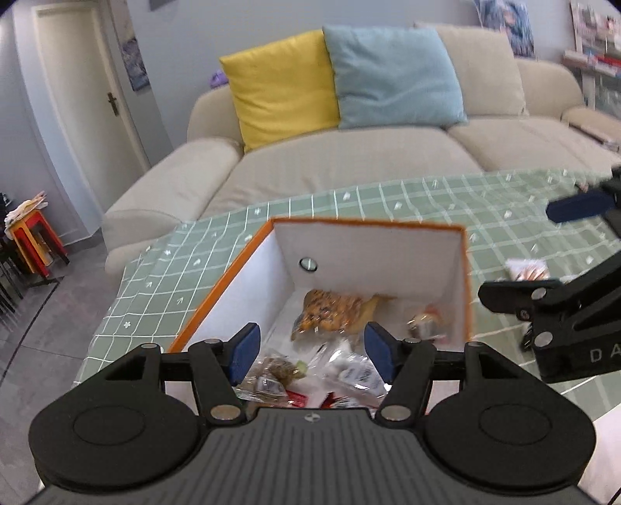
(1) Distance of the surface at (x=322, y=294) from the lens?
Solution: 34.7 cm.
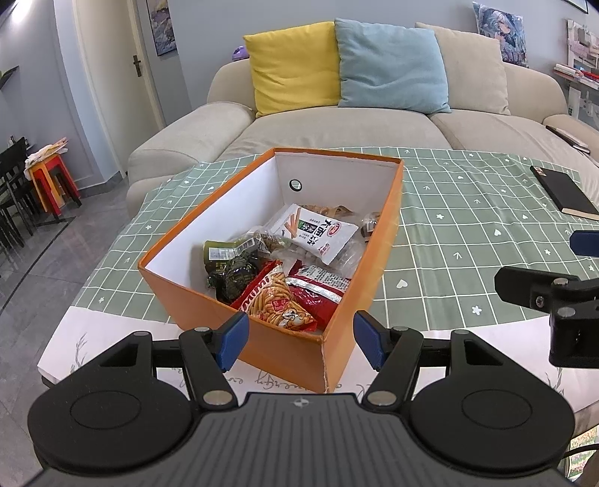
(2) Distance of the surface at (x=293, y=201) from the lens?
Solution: 49.0 cm.
